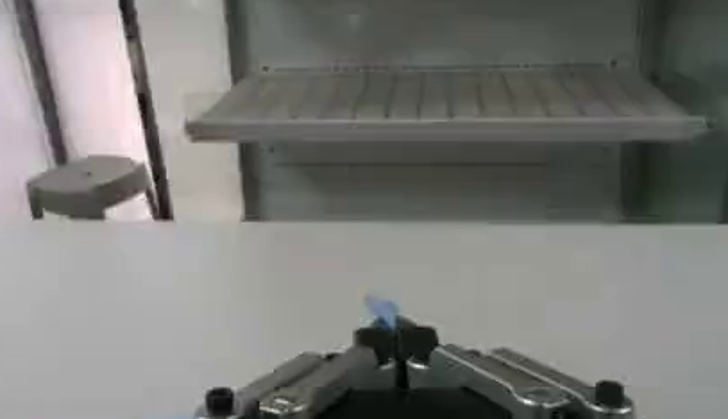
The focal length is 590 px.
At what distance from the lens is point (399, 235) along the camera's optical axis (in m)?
0.501

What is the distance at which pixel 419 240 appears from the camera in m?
0.493

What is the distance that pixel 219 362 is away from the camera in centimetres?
36.1

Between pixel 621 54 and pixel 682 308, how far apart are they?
1042 millimetres

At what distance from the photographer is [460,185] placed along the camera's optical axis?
1.417 metres

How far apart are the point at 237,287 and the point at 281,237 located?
7.9 centimetres

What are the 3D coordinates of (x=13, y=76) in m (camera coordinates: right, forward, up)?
(-1.047, 1.789, 0.397)

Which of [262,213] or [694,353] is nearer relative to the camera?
[694,353]

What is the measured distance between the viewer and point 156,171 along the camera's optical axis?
101.8cm

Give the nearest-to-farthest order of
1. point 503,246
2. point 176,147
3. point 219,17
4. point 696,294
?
point 696,294 < point 503,246 < point 219,17 < point 176,147

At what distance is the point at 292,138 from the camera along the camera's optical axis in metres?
1.057

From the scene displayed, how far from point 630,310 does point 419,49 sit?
104.1cm

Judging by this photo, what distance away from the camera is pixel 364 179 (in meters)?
1.445

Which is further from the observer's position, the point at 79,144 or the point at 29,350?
the point at 79,144

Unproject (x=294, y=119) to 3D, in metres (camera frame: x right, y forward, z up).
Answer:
(-0.124, 1.063, 0.161)

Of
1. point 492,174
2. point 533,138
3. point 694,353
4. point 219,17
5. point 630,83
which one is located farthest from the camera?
point 219,17

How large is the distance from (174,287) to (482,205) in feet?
3.532

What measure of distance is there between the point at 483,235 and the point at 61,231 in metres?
0.377

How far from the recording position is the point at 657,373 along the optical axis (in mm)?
331

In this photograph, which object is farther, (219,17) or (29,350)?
(219,17)

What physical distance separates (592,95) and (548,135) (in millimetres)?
194

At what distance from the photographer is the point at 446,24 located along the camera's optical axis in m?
1.305

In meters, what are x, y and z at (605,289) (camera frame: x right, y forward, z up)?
(0.171, 0.414, -0.056)
